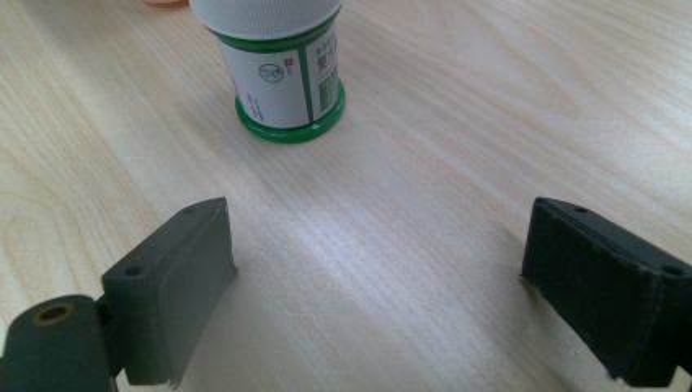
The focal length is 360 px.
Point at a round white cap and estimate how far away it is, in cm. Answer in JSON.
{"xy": [245, 20], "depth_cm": 8.3}
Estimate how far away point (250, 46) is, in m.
0.091
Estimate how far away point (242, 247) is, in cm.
10.5
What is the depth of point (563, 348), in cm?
9.2
